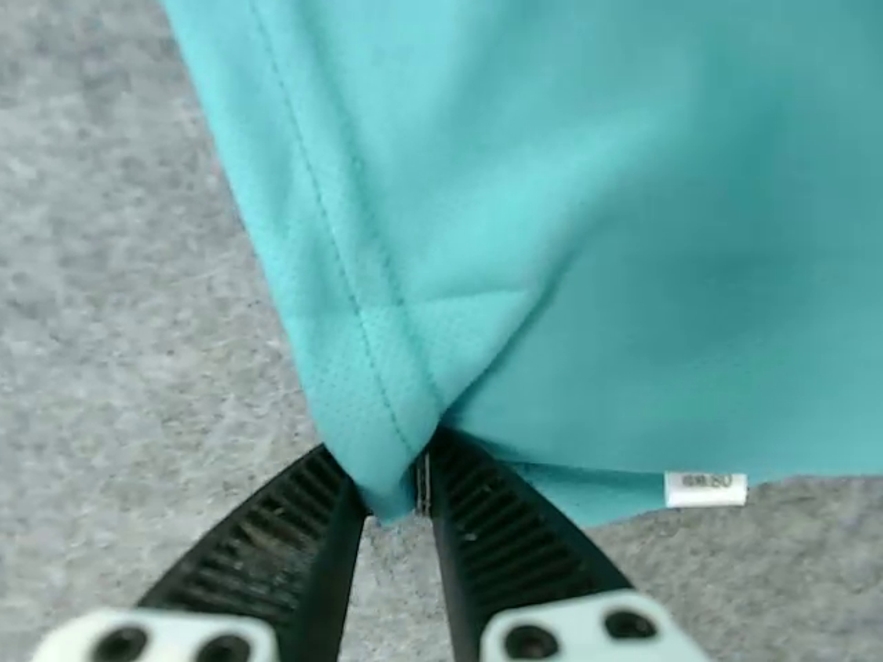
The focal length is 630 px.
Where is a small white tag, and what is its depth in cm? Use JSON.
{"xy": [702, 487], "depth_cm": 11.4}
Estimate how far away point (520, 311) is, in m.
0.104
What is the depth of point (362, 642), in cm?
14.1
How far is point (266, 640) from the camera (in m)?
0.071
